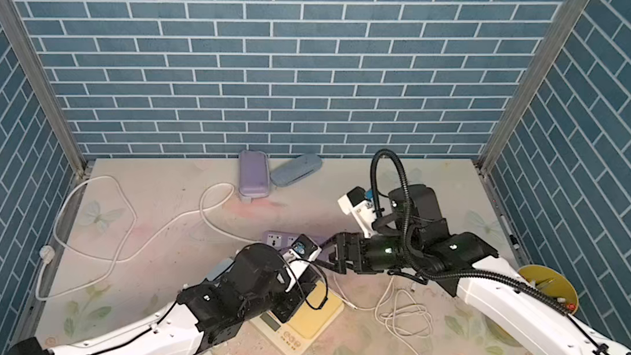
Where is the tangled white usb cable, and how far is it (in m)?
(407, 317), 0.931 m
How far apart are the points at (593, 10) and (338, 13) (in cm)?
51.6
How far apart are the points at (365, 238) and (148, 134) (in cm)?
73.7
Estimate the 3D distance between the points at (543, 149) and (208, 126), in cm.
84.5
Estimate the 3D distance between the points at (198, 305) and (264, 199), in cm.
58.0
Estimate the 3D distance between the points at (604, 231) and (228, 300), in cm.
75.9
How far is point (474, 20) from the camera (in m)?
0.946
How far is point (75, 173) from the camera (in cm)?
126.5
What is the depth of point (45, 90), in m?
1.048
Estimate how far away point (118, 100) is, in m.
1.109
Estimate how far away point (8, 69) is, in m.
0.947
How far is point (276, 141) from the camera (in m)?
1.217
